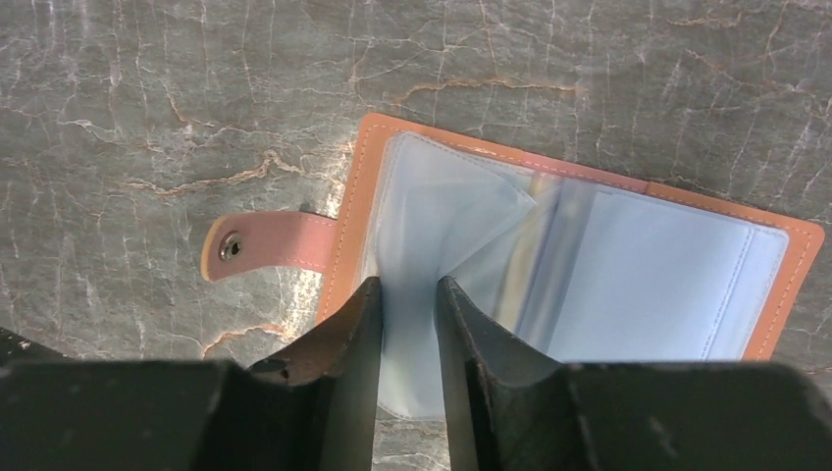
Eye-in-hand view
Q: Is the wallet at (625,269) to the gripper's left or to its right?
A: right
